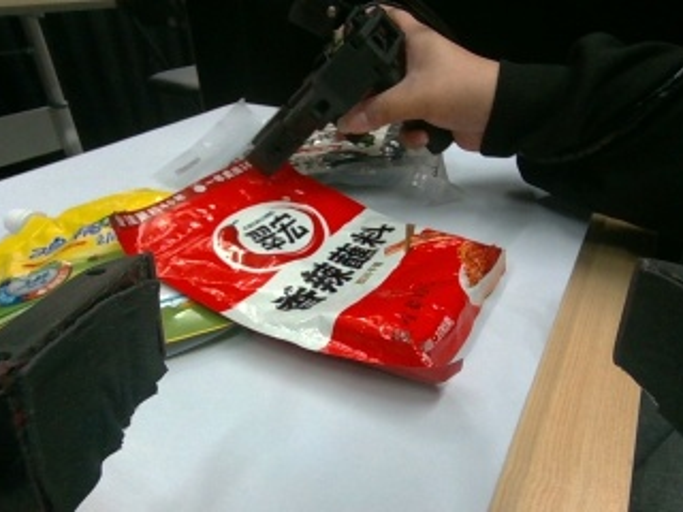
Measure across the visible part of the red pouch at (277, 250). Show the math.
True size ≈ 21.2 cm
Edges: (156, 203), (474, 327)
Size in pixels = √((474 - 156)² + (327 - 203)²) = 341 px
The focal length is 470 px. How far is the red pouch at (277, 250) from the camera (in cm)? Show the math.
Distance from the camera = focal length · true size / size in pixels = 470 · 21.2 / 341 = 29.2 cm
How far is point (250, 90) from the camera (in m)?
1.363
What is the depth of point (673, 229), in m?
0.305
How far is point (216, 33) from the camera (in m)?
1.340
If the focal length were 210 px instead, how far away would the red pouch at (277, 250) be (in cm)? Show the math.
Distance from the camera = focal length · true size / size in pixels = 210 · 21.2 / 341 = 13.1 cm
